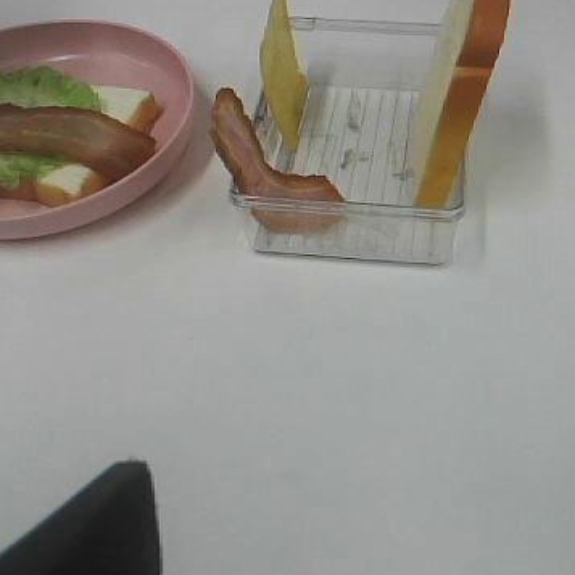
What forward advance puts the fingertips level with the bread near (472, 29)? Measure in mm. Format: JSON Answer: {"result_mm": 332}
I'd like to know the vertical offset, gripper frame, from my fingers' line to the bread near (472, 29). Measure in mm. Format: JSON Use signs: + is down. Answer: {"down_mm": -53}
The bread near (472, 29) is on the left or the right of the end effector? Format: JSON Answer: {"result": "right"}
